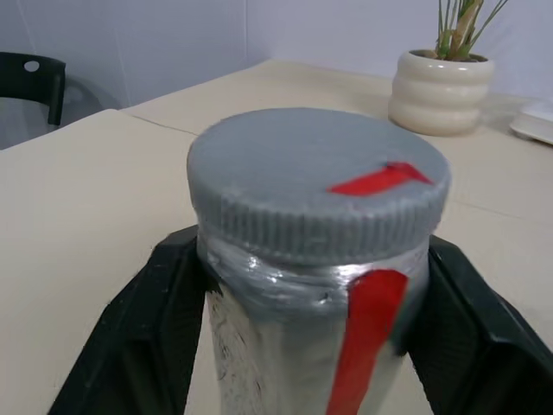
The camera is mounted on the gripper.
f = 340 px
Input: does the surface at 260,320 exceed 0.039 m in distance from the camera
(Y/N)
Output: Y.
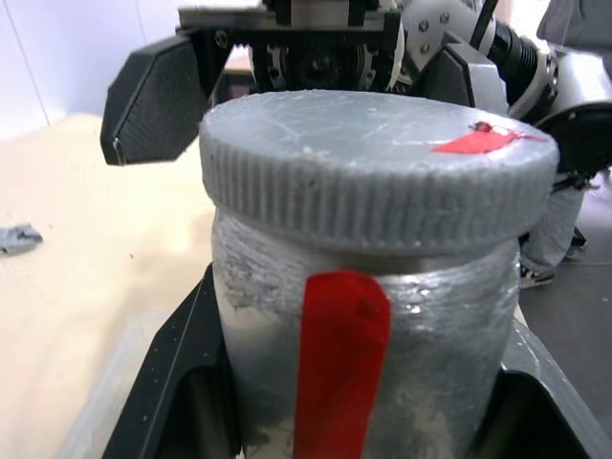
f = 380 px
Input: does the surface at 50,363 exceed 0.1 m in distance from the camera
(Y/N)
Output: Y.
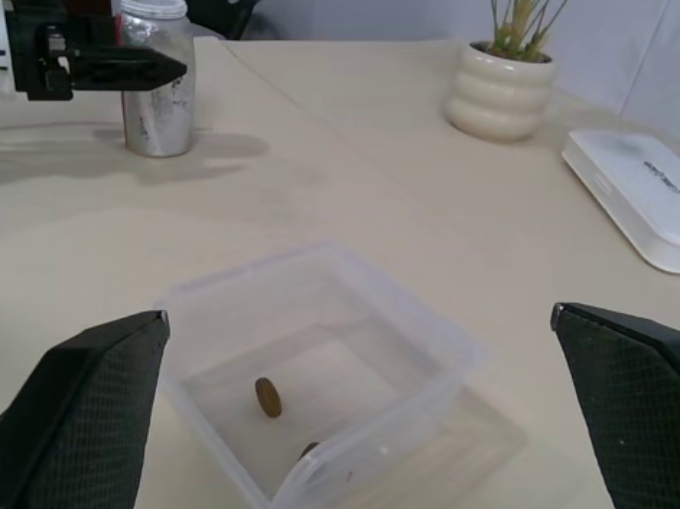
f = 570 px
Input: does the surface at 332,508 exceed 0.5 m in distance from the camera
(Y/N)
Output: N.
